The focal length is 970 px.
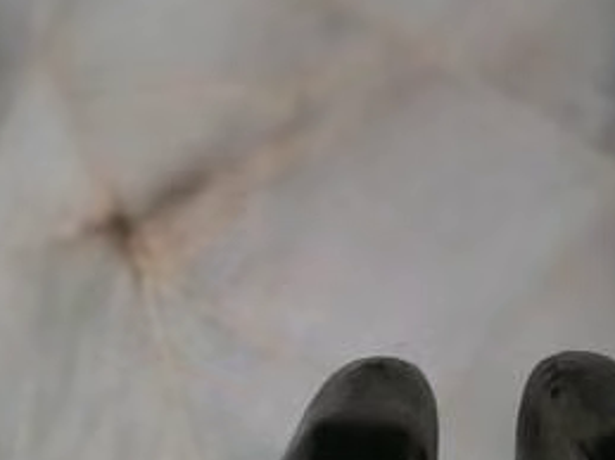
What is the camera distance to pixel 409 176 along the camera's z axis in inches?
27.46

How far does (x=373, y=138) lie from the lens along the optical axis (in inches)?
27.89

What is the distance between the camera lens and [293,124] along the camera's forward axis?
72.7 centimetres

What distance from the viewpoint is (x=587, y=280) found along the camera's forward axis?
657 mm

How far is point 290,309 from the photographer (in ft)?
2.312

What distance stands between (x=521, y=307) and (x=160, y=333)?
10.53 inches

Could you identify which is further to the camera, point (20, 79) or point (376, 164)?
point (20, 79)

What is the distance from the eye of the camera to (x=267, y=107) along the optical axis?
736 mm

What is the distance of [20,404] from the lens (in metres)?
0.751

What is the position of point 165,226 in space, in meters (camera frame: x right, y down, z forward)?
(-0.106, -0.001, 0.742)

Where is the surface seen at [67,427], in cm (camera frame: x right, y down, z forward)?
(-18.0, 15.1, 73.6)

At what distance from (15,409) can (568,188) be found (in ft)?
1.469

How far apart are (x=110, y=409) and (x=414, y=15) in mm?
369

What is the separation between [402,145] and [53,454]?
350mm

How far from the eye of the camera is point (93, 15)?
0.826 metres

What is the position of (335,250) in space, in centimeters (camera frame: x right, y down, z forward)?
(2.2, 1.6, 70.3)

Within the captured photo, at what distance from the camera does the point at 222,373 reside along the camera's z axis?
2.331 ft

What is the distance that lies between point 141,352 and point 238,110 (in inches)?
7.71

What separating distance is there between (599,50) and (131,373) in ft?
1.362
